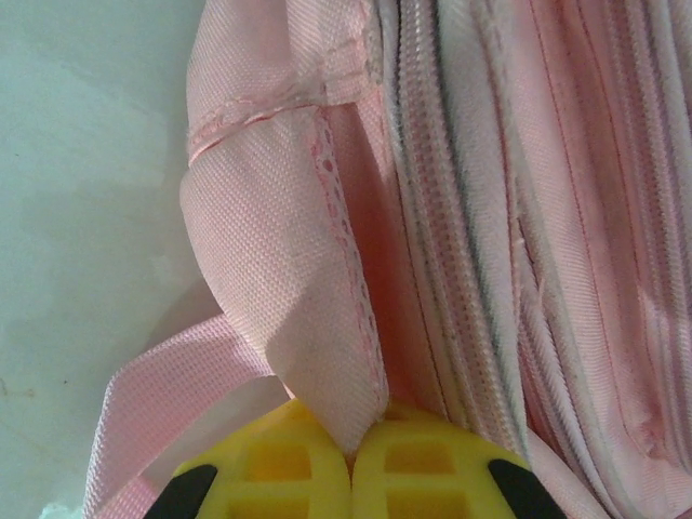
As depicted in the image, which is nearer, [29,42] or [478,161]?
[478,161]

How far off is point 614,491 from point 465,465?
9.3 cm

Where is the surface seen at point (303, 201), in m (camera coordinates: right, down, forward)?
(-0.007, -0.010, 0.072)

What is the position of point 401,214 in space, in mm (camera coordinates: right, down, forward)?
(10, -8, 80)

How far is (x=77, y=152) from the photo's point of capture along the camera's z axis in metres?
0.111

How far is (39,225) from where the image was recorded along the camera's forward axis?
108 mm

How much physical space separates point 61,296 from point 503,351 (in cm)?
11.0

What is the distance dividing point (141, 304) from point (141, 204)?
2.8 cm

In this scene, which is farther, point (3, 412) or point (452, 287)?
point (3, 412)

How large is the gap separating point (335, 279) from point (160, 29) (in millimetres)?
96

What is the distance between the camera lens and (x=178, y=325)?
0.413 feet

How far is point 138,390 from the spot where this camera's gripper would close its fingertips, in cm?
5.3

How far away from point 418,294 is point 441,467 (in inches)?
1.18

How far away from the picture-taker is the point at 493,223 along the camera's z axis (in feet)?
0.260

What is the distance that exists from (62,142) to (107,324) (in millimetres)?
50

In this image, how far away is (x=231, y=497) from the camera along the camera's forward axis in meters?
0.057

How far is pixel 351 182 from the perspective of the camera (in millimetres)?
83

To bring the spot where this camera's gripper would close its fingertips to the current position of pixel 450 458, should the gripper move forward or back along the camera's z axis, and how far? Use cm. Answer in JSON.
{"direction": "back", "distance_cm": 2.7}

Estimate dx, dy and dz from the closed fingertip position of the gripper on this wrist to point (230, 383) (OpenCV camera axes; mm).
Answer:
(-31, -3, 15)

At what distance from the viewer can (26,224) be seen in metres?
0.107

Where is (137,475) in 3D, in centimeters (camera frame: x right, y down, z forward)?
(-5.2, 5.4, 10.4)

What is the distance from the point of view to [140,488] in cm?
11.1

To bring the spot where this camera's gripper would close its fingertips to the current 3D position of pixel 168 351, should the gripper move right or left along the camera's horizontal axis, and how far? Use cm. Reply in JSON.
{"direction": "left", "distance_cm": 4.6}

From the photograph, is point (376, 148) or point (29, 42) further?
point (29, 42)

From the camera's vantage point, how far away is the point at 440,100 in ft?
0.248
